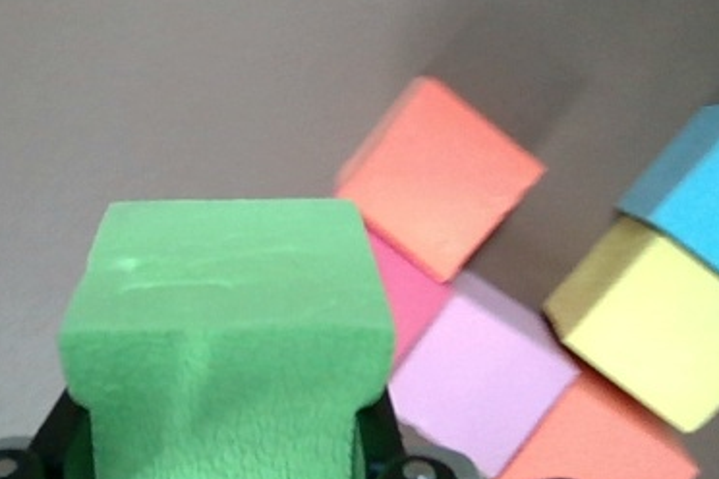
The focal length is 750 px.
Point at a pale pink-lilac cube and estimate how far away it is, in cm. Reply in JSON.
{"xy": [484, 371], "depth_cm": 30.5}
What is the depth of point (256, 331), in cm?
13.6
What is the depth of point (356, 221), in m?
0.179
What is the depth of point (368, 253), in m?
0.161
